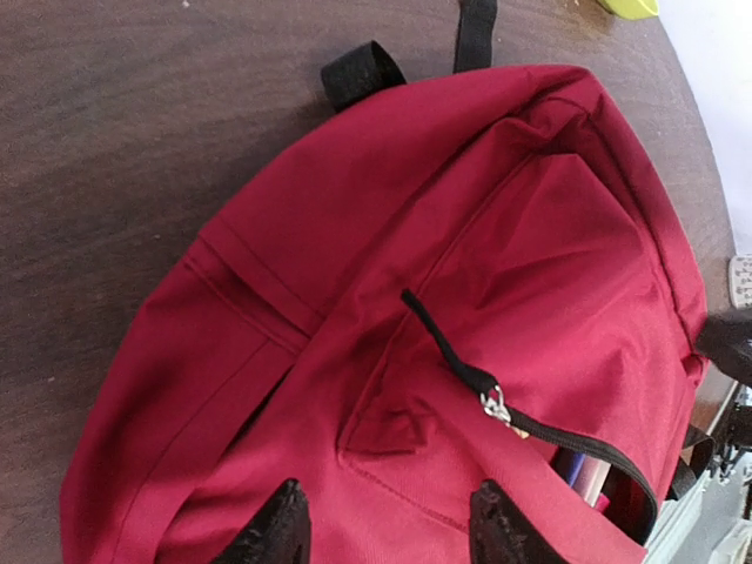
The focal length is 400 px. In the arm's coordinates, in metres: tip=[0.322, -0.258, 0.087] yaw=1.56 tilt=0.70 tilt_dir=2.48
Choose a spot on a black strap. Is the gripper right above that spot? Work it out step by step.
Black strap: pixel (474, 53)
Going straight down, the gripper lands at: (338, 458)
Error right in the picture ≈ 0.098 m
Error up in the picture ≈ 0.225 m
Picture right, in the arm's axes = (cos(yaw), sin(yaw)) = (cos(1.56), sin(1.56)) = (0.011, 1.000)
Picture up, in the arm's axes = (-sin(yaw), cos(yaw)) = (-1.000, 0.011)
Move = error right · picture right + error up · picture up = 0.098 · (0.011, 1.000) + 0.225 · (-1.000, 0.011) = (-0.224, 0.100) m
Target = tip + move = (0.322, -0.258) + (-0.224, 0.100) = (0.098, -0.158) m
Distance to move = √((-0.224)² + 0.100²) = 0.245 m
Lined up (within 0.02 m)? 0.245 ≥ 0.02, so no
